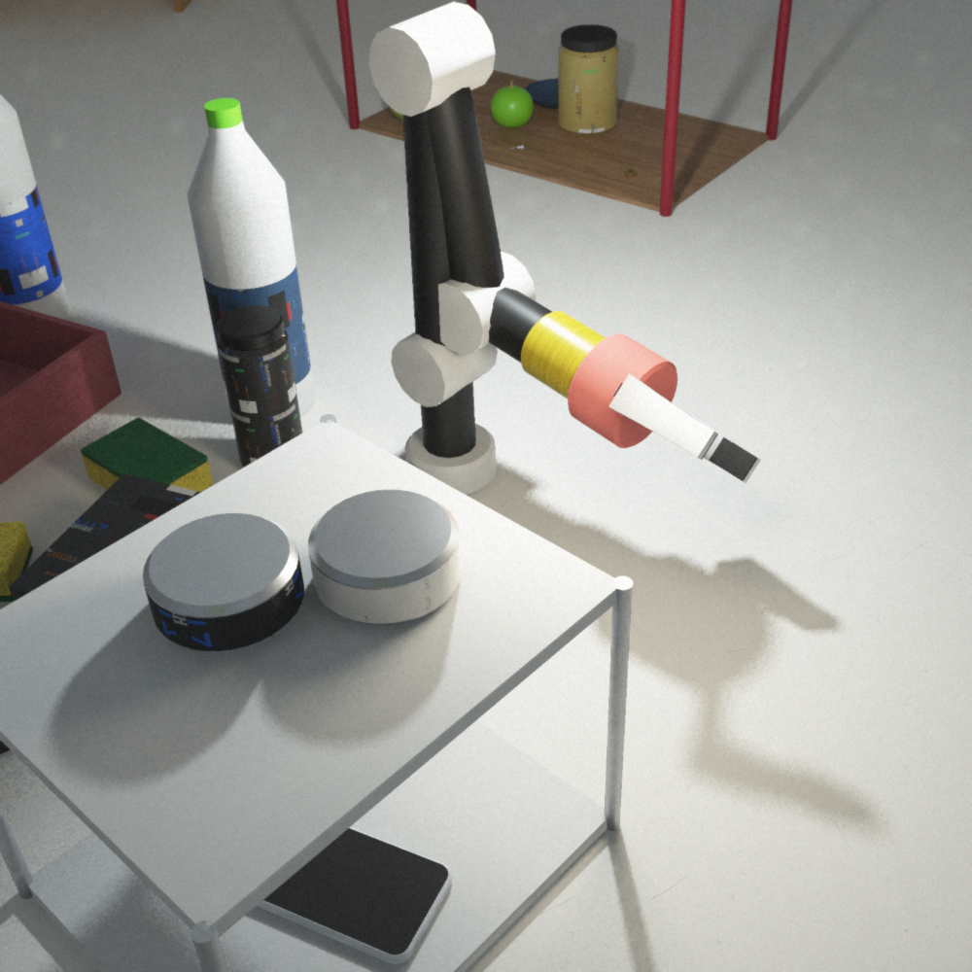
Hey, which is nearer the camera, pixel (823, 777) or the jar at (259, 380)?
pixel (823, 777)

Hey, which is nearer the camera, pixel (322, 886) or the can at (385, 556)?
the can at (385, 556)

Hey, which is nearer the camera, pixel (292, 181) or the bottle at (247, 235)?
the bottle at (247, 235)

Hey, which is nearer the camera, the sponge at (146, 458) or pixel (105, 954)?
pixel (105, 954)

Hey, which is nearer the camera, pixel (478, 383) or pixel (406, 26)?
pixel (406, 26)

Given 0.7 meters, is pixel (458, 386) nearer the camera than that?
no

